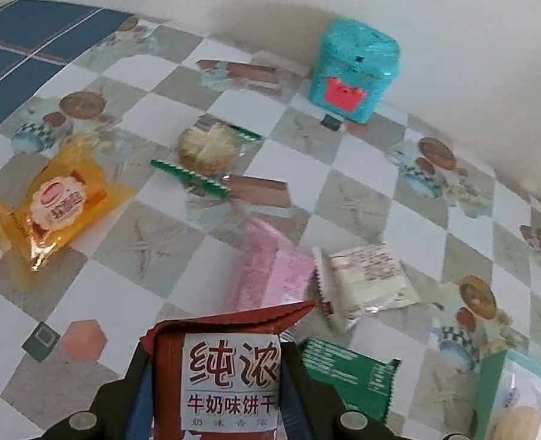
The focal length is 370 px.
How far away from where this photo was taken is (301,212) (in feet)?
1.00

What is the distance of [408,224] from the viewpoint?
1.079 ft

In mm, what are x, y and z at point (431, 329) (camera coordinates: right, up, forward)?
(137, -86, 276)

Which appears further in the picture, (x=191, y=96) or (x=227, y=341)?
(x=191, y=96)

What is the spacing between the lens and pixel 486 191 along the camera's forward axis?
38.9 cm

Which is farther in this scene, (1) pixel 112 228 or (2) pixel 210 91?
(2) pixel 210 91

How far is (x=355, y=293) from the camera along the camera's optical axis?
0.838 feet

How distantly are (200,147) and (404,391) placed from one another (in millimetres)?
250

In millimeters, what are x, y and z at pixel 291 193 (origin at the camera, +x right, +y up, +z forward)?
(18, 23, 315)

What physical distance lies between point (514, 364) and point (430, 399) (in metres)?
0.10

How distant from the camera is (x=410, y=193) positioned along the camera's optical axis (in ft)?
1.15

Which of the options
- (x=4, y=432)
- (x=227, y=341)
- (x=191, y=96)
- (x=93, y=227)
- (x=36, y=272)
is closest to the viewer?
(x=227, y=341)

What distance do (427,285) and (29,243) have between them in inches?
12.32

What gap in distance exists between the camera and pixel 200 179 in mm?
290

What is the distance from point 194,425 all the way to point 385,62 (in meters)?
0.34

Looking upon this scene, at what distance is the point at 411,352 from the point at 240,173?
0.670ft

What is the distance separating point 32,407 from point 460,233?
0.40m

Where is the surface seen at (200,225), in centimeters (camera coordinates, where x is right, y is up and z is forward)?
(-5.3, -0.4, 27.8)

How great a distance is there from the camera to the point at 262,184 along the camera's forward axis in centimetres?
31.3

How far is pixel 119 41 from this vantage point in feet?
1.29

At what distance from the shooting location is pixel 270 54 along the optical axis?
429 mm

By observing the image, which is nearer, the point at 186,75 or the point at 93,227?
the point at 93,227

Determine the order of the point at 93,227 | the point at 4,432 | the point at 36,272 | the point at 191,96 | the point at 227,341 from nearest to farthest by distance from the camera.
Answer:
the point at 227,341 → the point at 4,432 → the point at 36,272 → the point at 93,227 → the point at 191,96
